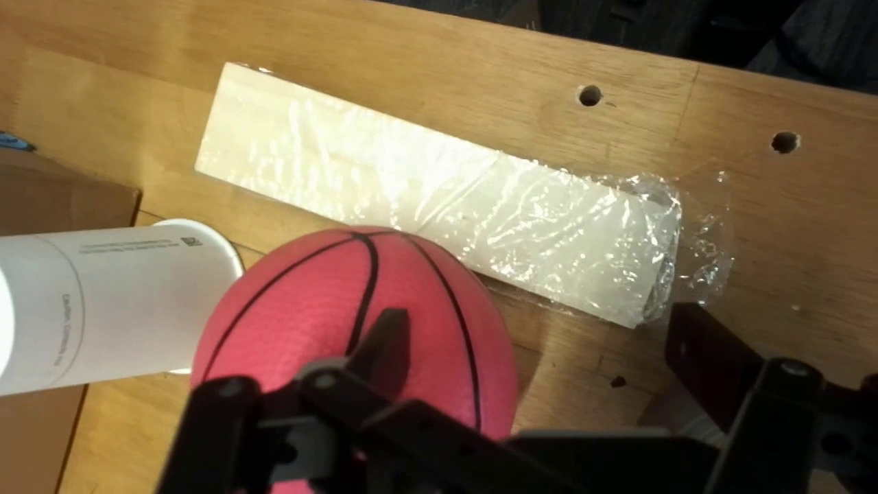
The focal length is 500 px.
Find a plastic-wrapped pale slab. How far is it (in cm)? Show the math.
Location: (440, 193)
Edge pixels: (207, 126), (673, 269)
Size in pixels = √((673 − 207)² + (269 − 126)²) = 487 px
Real size ≈ 21.6 cm
Depth = focal length × real size / size in pixels = 500 × 21.6 / 487 = 22.2 cm
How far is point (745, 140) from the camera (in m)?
0.21
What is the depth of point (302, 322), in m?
0.15
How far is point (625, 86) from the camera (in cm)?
22.2
